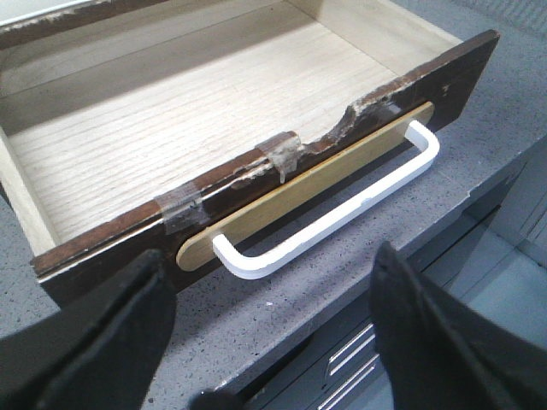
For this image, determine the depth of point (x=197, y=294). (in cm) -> 36 centimeters.
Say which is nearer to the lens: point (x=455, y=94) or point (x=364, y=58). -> Point (x=455, y=94).
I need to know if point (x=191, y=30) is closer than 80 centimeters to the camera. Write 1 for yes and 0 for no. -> 1
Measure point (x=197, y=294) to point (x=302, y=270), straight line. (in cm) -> 10 centimeters.
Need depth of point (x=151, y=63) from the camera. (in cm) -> 37 centimeters.
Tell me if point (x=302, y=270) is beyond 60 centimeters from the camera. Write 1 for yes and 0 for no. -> 0
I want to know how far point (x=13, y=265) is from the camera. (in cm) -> 39 centimeters.
